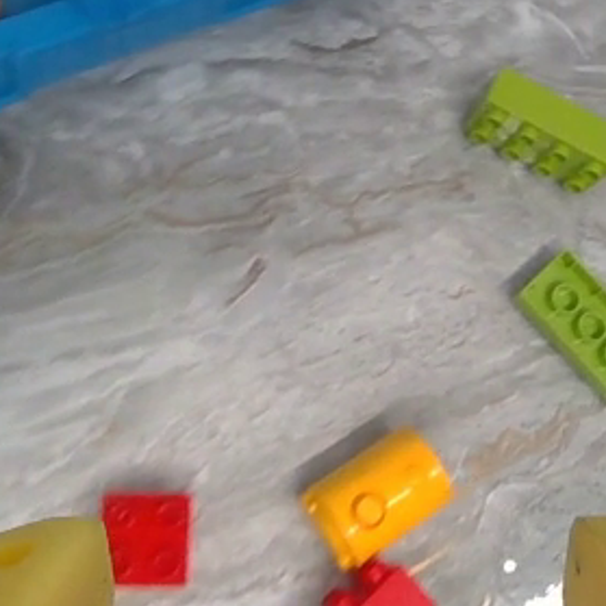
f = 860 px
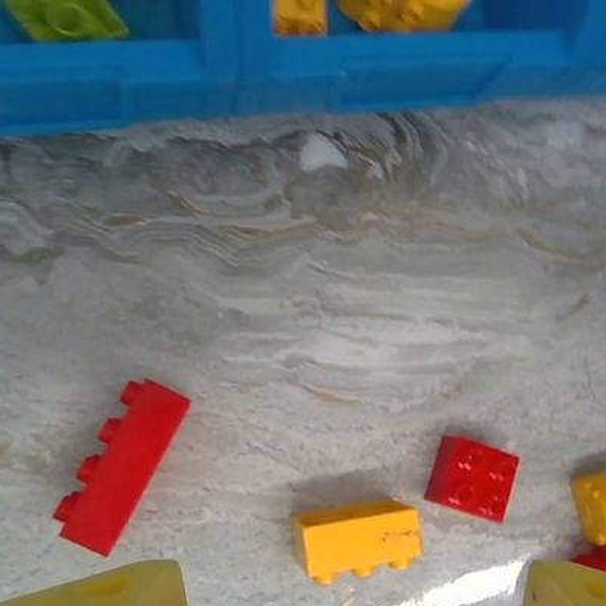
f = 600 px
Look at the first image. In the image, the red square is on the left.
